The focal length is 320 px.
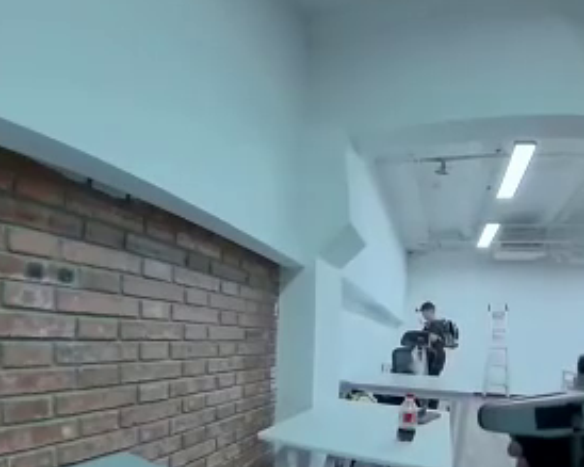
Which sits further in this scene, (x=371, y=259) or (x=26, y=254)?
(x=371, y=259)

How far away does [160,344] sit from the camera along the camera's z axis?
2.625 ft

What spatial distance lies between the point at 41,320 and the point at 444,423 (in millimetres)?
1369

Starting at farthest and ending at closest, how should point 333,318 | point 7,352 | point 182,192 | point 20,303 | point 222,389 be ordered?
point 333,318, point 222,389, point 182,192, point 20,303, point 7,352

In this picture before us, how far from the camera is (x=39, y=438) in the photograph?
431 mm

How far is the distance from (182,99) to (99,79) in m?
0.26

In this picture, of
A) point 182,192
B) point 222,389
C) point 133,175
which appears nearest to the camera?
point 133,175

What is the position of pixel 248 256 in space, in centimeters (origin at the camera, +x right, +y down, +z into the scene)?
(-17.2, 9.0, 129.1)

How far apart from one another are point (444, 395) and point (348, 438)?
1.39m

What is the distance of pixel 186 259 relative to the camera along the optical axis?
0.96m

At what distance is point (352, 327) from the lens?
2549 millimetres

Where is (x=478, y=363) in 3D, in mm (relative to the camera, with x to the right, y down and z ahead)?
(2829, 1738, 4281)

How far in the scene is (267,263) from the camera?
143.9cm

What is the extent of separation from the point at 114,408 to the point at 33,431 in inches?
8.30

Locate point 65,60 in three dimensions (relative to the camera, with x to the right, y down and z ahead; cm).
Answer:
(-40.8, -36.2, 53.8)

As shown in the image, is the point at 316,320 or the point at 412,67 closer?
the point at 316,320

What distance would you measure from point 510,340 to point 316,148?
4511 millimetres

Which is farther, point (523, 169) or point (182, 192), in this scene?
point (523, 169)

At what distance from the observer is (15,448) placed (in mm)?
381

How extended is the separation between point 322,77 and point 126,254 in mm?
1505

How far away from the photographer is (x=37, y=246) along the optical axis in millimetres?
545

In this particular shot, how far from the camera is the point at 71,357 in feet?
1.81

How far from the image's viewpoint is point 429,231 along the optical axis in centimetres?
518.6
